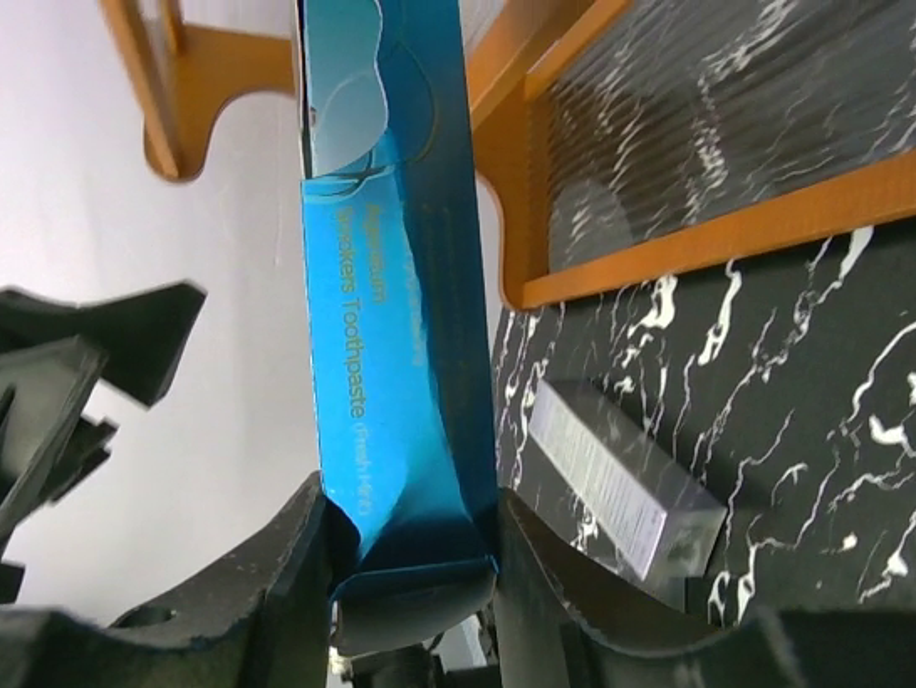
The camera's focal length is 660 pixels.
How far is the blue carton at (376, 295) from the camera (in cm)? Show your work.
Real size ≈ 3.5 cm
Edges: (309, 301), (481, 288)
Apparent size = √((481 - 309)² + (301 - 288)²) = 172 px
Depth = focal length · real size / apparent size = 660 · 3.5 / 172 = 13.4 cm
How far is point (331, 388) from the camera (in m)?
0.130
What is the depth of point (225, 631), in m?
0.064
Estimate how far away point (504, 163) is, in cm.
52.4
